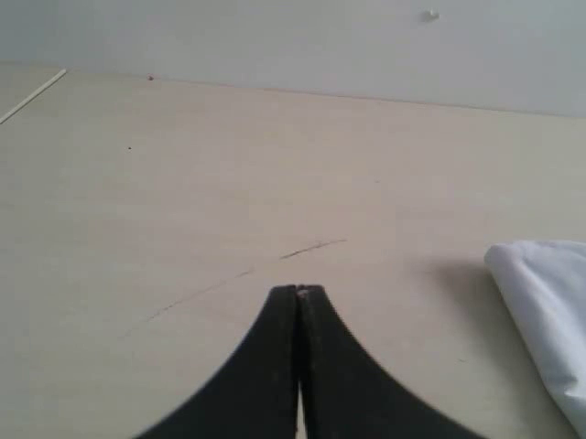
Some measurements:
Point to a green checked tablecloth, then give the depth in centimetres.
not in the image
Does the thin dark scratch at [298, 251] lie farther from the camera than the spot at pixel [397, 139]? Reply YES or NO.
NO
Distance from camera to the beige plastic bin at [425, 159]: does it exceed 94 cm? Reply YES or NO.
no beige plastic bin in this image
